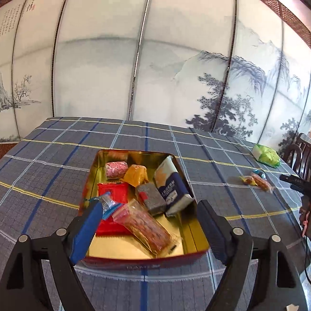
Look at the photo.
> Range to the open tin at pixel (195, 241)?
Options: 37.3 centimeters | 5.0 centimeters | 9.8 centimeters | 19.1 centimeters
19.1 centimeters
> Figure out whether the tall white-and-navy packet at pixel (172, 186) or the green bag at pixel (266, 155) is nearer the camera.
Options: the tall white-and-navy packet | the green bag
the tall white-and-navy packet
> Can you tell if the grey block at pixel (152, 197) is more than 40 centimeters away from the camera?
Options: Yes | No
No
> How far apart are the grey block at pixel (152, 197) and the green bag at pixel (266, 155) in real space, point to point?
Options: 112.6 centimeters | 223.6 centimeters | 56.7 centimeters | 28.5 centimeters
56.7 centimeters
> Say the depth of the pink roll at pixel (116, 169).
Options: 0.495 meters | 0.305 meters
0.305 meters
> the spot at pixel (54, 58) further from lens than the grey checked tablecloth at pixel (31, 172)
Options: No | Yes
Yes
